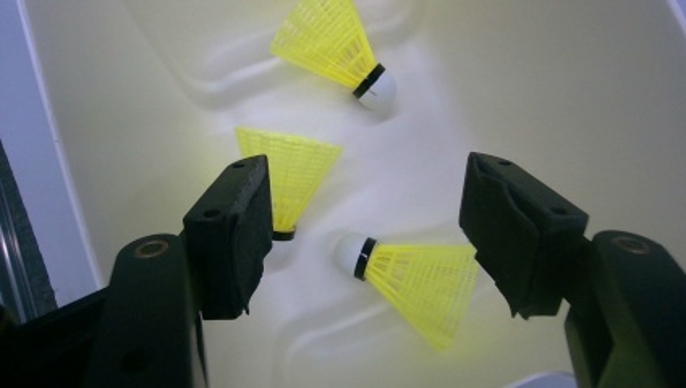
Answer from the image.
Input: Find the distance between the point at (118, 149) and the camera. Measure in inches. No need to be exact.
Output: It's roughly 9 inches from the lens.
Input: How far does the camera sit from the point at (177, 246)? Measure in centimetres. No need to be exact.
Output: Estimated at 7 centimetres.
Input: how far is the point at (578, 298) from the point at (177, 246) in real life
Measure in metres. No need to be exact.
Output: 0.08 metres or so.
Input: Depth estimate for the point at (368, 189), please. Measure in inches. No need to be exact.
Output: The camera is 9 inches from the point at (368, 189).
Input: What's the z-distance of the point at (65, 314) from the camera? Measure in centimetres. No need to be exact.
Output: Approximately 6 centimetres.
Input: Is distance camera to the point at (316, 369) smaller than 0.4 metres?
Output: yep
